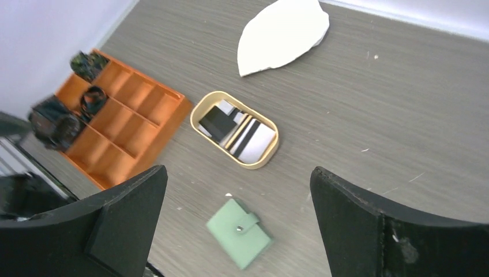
the oval tan tray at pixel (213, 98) distance from lens: 552 mm
lateral correction for the oval tan tray: Left
